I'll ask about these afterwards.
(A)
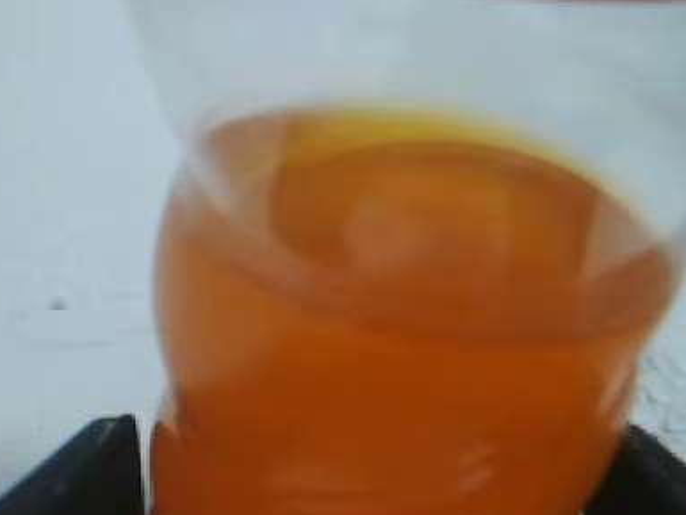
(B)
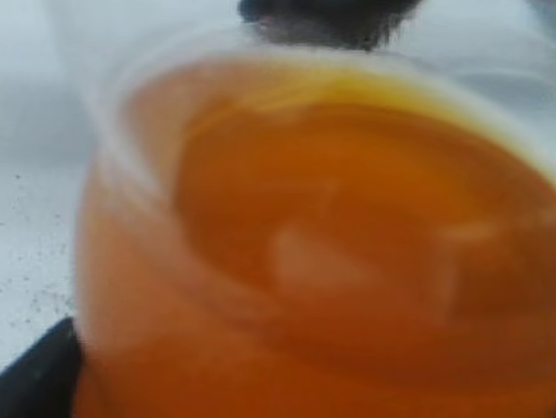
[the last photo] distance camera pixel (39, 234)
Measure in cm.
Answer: The picture puts pixel (39, 234) at a depth of 18.4 centimeters.
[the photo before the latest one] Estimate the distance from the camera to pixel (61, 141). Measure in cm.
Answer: The camera sees pixel (61, 141) at a depth of 28.1 centimeters.
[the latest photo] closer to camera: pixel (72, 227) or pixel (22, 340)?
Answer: Between pixel (72, 227) and pixel (22, 340), the one closer to the camera is pixel (22, 340).
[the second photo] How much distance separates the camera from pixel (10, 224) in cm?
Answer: The depth of pixel (10, 224) is 18.5 centimeters.
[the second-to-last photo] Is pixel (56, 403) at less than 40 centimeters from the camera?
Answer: Yes
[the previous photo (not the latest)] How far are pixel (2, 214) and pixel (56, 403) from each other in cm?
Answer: Pixel (2, 214) and pixel (56, 403) are 8.2 centimeters apart.
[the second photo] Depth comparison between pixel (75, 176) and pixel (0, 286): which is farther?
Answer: Between pixel (0, 286) and pixel (75, 176), the one that lies farther from the camera is pixel (75, 176).
